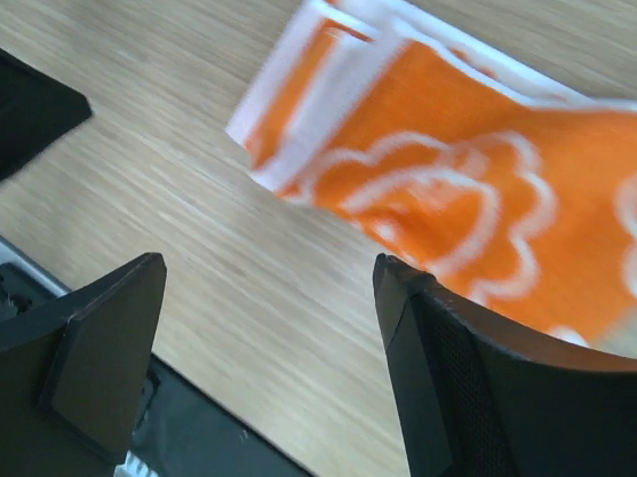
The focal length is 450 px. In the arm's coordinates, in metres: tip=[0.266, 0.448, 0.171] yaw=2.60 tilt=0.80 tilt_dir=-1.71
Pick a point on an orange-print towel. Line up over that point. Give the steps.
Orange-print towel: at (495, 177)
Going straight down, the gripper lands at: (347, 217)
Offset right in the picture ~ 0.077 m
Offset up in the picture ~ 0.025 m
Picture right, in the arm's axes = (cos(yaw), sin(yaw)) = (cos(2.60), sin(2.60)) = (-0.857, 0.516)
Picture up, in the arm's axes = (-sin(yaw), cos(yaw)) = (-0.516, -0.857)
Move = offset right * picture right + offset up * picture up = 0.077 * (-0.857, 0.516) + 0.025 * (-0.516, -0.857) = (-0.079, 0.018) m
New position = tip + move = (0.266, 0.448) + (-0.079, 0.018) = (0.187, 0.466) m
Length of the move = sqrt((-0.079)**2 + 0.018**2) = 0.081 m
Lined up to begin with (within 0.02 m)? 0.081 >= 0.02, so no
